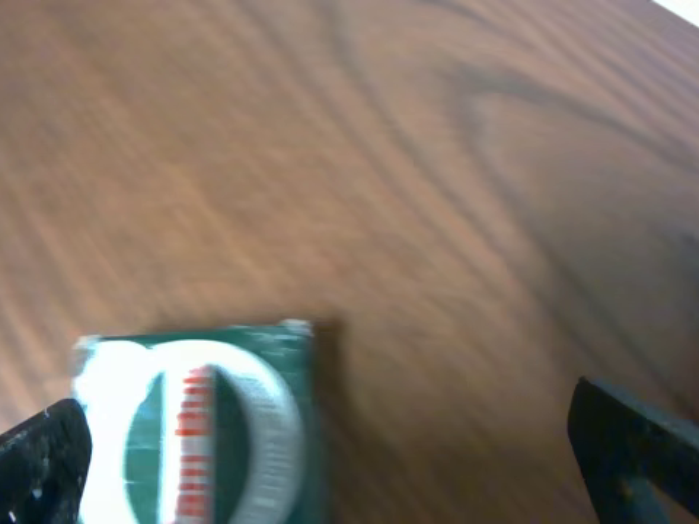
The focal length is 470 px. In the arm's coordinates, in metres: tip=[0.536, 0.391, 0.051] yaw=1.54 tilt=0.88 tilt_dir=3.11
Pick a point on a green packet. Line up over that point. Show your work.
Green packet: at (195, 398)
Where the gripper would land: (315, 446)
Gap right in the picture ≈ -0.031 m
Gap up in the picture ≈ 0.011 m
Picture right, in the arm's axes = (cos(yaw), sin(yaw)) = (cos(1.54), sin(1.54)) = (0.031, 1.000)
Picture up, in the arm's axes = (-sin(yaw), cos(yaw)) = (-1.000, 0.031)
Move = gap right × picture right + gap up × picture up = -0.031 × (0.031, 1.000) + 0.011 × (-1.000, 0.031) = (-0.012, -0.031) m
Goal = tip + move = (0.536, 0.391) + (-0.012, -0.031) = (0.524, 0.360) m
Length of the move = √((-0.012)² + (-0.031)²) = 0.033 m
Already lined up (within 0.02 m)? 0.033 ≥ 0.02, so no
